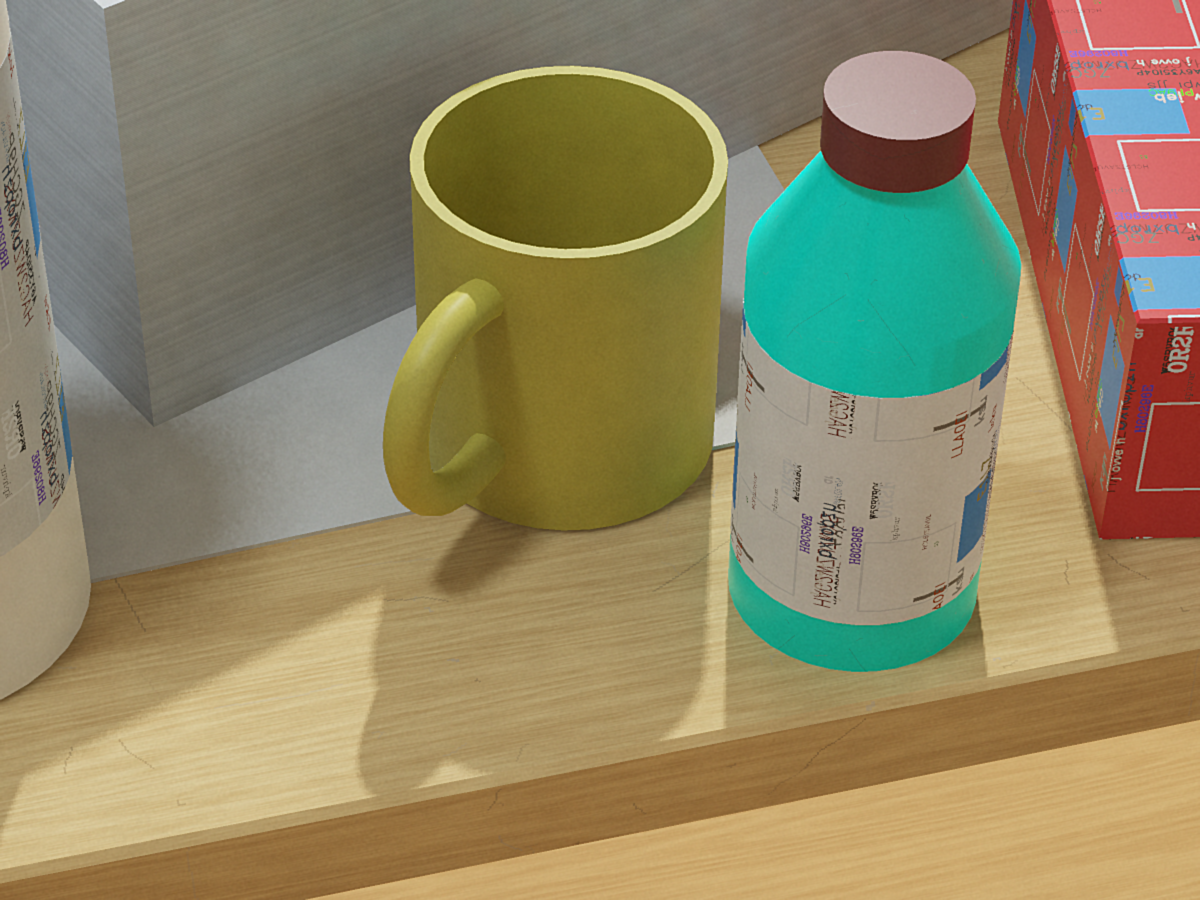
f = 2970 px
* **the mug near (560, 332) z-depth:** 64.8 centimetres
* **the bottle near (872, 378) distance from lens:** 60.0 centimetres
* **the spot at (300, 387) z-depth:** 72.4 centimetres
